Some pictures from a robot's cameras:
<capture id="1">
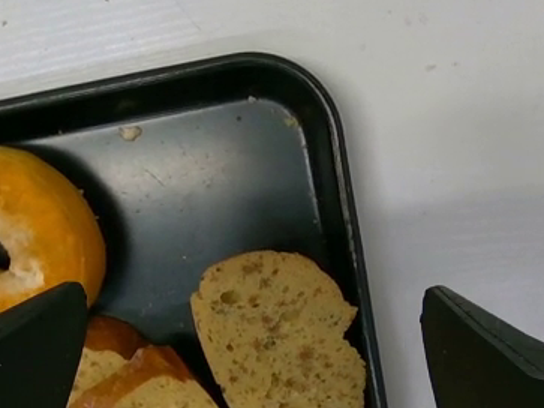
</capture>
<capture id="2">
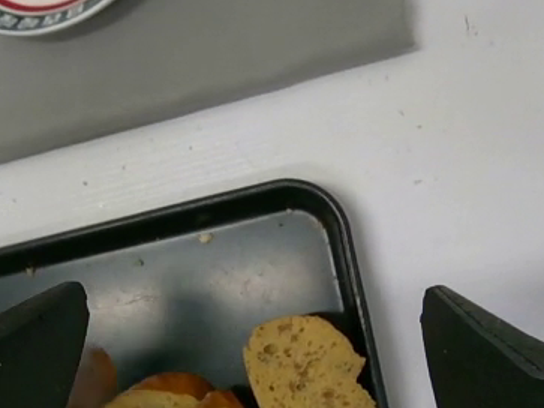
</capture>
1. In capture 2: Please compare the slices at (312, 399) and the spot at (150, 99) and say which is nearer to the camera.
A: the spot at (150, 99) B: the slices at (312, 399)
B
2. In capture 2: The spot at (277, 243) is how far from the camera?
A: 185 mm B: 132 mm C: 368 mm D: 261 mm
C
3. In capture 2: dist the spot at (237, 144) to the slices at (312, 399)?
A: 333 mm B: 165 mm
B
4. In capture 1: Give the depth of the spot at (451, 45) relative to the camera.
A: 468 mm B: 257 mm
B
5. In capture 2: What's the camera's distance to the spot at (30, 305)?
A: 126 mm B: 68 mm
A
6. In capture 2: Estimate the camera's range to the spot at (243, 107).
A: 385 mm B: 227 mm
A
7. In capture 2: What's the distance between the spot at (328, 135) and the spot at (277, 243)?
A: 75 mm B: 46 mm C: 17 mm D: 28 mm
A
